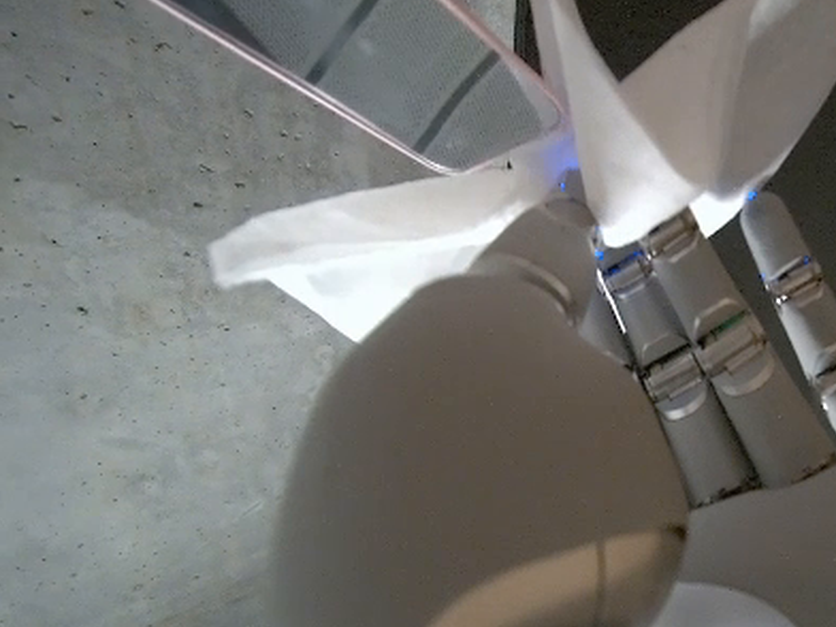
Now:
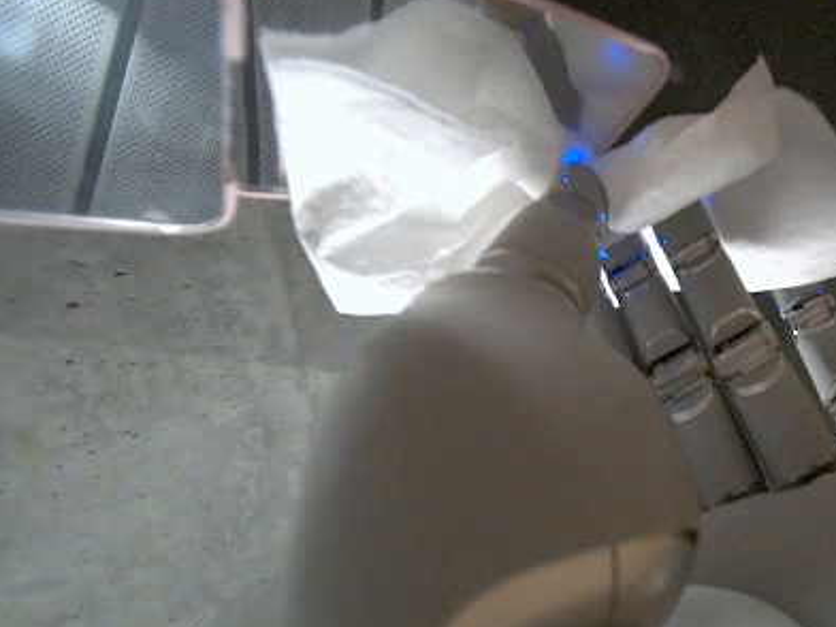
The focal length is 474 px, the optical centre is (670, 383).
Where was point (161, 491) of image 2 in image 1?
[239, 384]
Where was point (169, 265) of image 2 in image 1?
[280, 185]
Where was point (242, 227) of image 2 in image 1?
[346, 161]
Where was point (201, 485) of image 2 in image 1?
[273, 387]
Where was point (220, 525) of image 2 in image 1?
[282, 427]
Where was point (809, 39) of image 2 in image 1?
out of view
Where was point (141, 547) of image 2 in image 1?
[215, 430]
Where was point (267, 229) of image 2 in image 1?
[367, 167]
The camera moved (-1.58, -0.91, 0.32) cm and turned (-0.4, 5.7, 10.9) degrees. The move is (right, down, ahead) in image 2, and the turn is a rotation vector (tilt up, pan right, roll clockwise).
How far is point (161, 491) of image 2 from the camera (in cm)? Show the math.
In image 1: (239, 384)
Lens distortion: small, but non-square pixels can throw off triangulation
Depth ≈ 72.4 cm
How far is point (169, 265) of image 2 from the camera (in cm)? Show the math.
In image 1: (280, 185)
Lens distortion: small, but non-square pixels can throw off triangulation
Depth ≈ 64.4 cm
